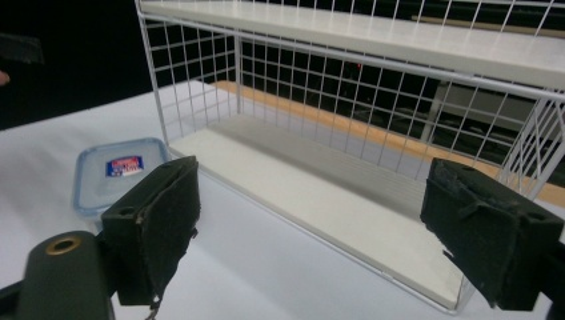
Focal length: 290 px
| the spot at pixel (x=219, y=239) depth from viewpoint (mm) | 302 |
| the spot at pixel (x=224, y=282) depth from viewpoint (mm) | 260 |
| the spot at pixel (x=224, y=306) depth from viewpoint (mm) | 241 |
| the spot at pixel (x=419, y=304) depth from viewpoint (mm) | 250 |
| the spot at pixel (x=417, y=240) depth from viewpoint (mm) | 295 |
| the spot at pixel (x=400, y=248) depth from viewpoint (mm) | 286 |
